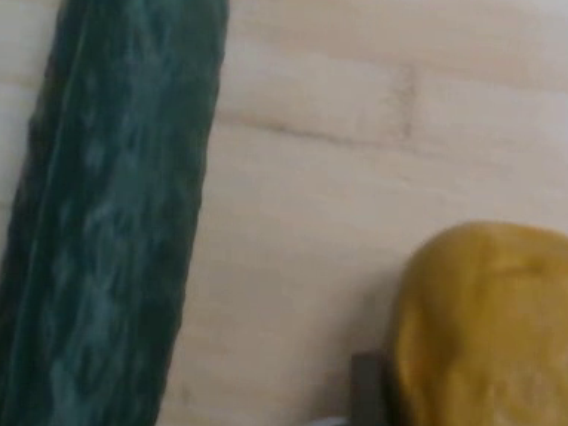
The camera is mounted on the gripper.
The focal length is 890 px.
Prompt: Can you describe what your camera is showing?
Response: A long, dark-green cucumber and a rounded orange-brown object are on a pale wooden surface, with a dark shape at the bottom edge.

Prompt: How far does the camera sit from the point at (545,80)? A rough figure will do.
Response: 23 centimeters

Prompt: Looking at this photo, what's the depth of the point at (281,324)? A rough figure will do.
Response: 21 centimeters

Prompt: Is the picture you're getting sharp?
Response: No, it's rather soft and blurry.

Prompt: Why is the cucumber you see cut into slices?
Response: It isn't sliced; the part in view is in one piece.

Prompt: Does the camera see the point at (6,54) from a shorter distance than the long dark-green cucumber seen at (94,259)?
Response: No

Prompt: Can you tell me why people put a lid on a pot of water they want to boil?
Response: A lid keeps heat in, so the water boils sooner.

